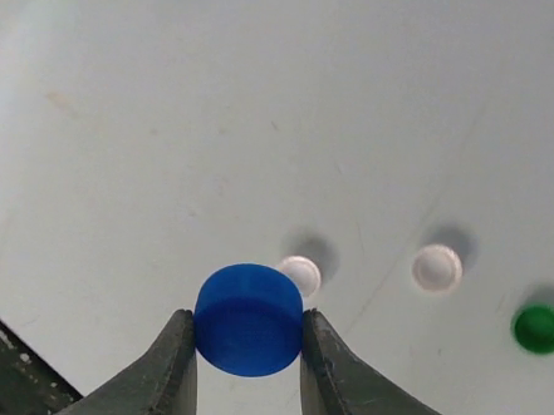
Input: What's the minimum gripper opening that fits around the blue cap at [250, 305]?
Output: 1.0 in
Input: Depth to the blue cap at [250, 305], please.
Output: 5.2 in
